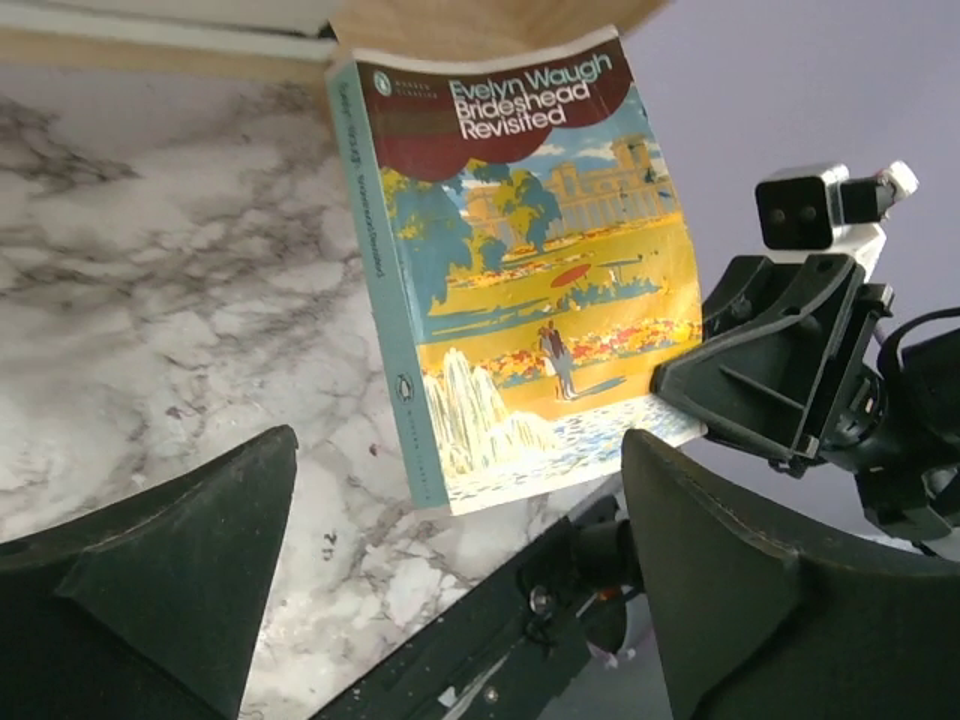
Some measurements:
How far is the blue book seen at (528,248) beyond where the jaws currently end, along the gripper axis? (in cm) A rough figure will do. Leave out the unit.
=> 11
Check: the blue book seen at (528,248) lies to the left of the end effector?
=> No.
